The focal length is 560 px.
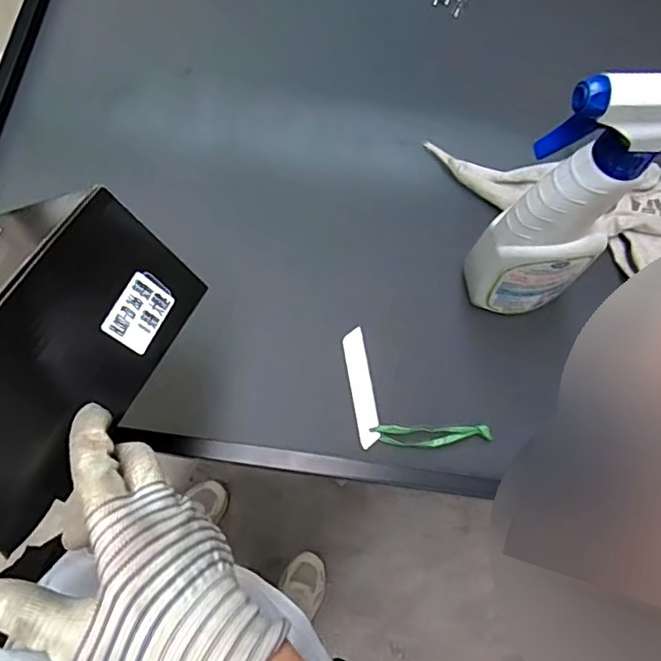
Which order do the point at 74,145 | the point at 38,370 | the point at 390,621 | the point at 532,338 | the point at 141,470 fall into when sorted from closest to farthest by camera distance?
the point at 141,470
the point at 532,338
the point at 74,145
the point at 38,370
the point at 390,621

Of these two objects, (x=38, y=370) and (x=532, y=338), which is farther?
(x=38, y=370)

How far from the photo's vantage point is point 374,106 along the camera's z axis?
57.8 cm

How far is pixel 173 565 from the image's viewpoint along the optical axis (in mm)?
263

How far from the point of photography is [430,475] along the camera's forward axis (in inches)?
19.59

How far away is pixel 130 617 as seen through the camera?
248mm

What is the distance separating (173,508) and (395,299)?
13.87 inches

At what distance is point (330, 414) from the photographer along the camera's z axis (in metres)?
0.58

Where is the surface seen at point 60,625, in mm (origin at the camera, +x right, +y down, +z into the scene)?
(-119, 130, 245)

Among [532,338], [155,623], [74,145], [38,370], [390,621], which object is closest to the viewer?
[155,623]

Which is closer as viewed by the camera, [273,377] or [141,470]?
[141,470]

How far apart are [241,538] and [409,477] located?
0.90 meters

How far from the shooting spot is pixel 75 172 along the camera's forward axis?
57.9 centimetres

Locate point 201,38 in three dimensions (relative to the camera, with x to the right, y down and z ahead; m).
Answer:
(-0.138, -0.312, 0.596)

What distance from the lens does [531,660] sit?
3.943 ft

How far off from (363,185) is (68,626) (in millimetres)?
468

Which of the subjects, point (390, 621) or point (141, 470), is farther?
point (390, 621)

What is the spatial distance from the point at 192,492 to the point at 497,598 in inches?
28.43

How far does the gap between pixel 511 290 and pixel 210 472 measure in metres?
1.06

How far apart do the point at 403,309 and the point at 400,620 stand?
0.95 m

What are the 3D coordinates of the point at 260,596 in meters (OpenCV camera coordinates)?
(-0.060, 0.229, 0.481)

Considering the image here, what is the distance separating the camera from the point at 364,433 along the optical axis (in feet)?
1.57

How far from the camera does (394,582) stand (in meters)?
1.26
